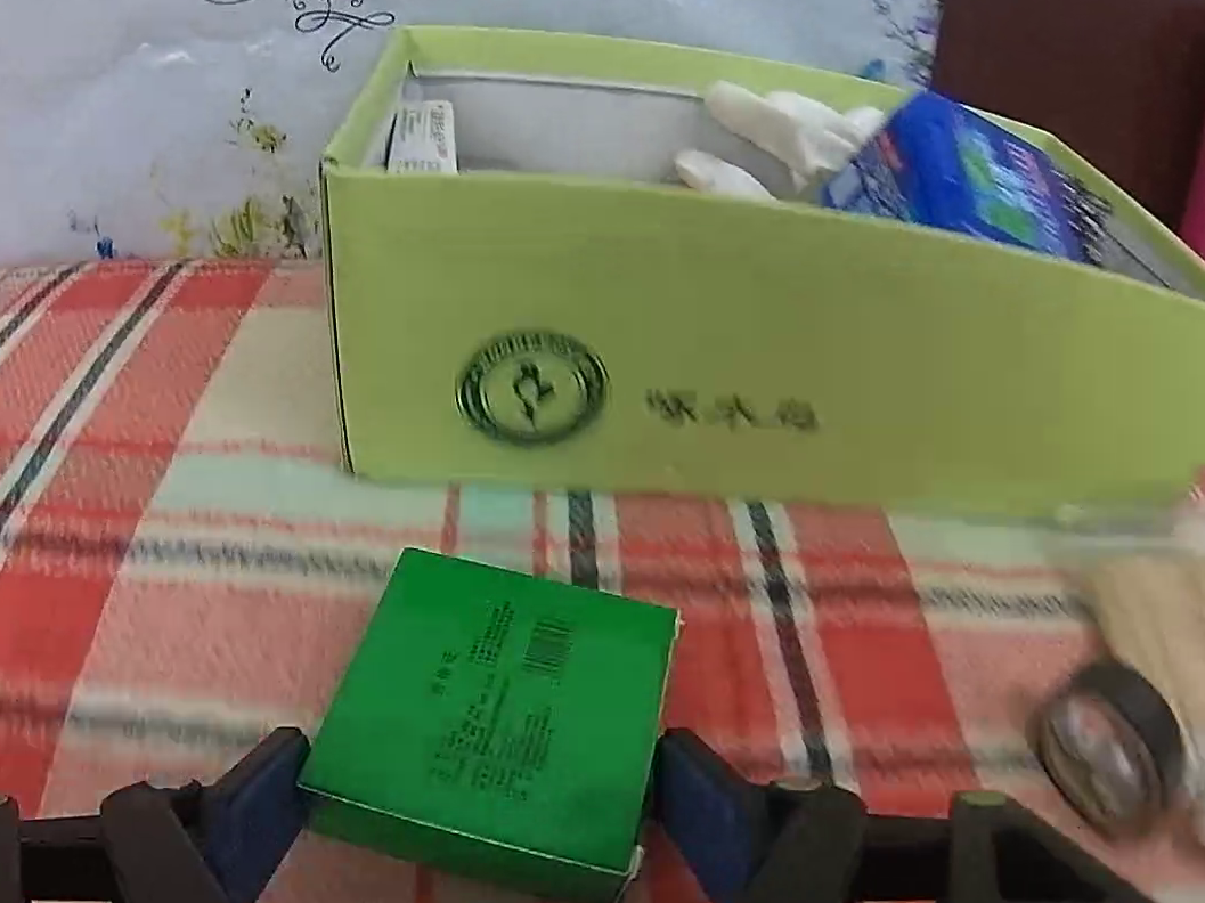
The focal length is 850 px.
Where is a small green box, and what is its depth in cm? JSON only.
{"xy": [493, 723], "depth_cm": 14.1}
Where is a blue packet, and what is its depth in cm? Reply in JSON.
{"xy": [942, 167], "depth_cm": 17.2}
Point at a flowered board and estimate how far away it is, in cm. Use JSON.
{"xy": [99, 7], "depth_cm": 25.8}
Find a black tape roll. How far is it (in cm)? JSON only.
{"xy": [1107, 738], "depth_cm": 15.2}
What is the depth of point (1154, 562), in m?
0.197
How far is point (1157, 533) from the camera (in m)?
0.204
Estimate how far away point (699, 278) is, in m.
0.175
